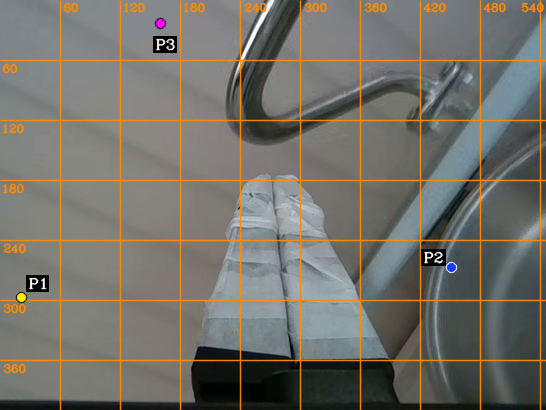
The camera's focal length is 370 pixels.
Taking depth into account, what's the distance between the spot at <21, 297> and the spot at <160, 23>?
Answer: 30.6cm
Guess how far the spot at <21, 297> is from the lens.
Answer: 36.0cm
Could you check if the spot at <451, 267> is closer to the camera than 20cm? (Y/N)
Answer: N
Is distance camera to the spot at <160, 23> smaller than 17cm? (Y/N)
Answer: N
